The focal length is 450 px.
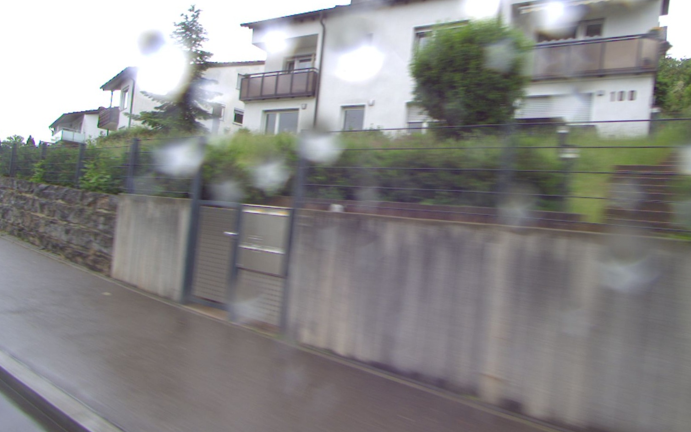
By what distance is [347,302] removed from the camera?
4856 millimetres

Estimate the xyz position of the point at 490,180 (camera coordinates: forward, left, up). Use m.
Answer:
(5.60, -1.84, 0.43)

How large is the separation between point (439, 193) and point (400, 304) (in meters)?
1.97

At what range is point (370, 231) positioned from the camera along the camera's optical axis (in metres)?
4.81

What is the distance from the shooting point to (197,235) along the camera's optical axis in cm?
659

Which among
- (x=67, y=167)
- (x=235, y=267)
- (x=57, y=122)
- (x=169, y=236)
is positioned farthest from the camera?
(x=57, y=122)

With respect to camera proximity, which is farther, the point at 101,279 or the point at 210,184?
the point at 101,279

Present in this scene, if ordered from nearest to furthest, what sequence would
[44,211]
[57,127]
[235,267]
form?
[235,267]
[44,211]
[57,127]

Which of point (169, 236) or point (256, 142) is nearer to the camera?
point (169, 236)

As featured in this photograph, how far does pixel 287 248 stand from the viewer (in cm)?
546

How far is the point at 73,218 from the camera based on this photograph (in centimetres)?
993

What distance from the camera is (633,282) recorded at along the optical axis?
327cm

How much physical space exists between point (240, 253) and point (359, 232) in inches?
75.4

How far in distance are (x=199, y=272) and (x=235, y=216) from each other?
107 cm

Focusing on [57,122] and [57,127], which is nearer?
[57,122]

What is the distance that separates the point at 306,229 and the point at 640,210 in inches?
171

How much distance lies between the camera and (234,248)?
617 centimetres

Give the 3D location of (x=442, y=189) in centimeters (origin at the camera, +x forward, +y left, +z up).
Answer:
(591, -129, 34)

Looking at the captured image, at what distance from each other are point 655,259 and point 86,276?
8.27 metres

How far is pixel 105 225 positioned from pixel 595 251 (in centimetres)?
848

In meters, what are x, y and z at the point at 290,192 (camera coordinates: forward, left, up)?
(7.78, 0.91, 0.38)

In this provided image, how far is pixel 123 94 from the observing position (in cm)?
3430

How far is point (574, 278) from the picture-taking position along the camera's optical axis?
11.6 feet
